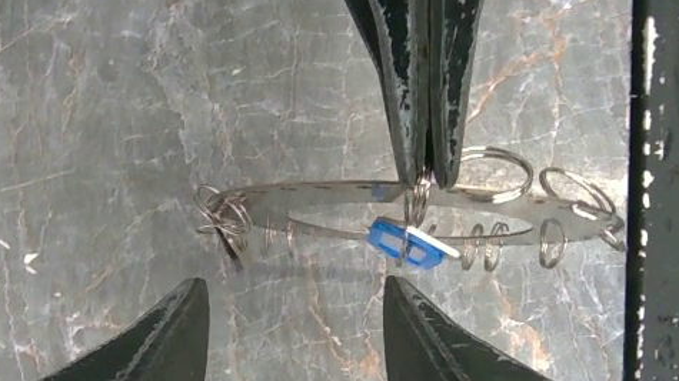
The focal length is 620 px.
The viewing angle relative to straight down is 10°.
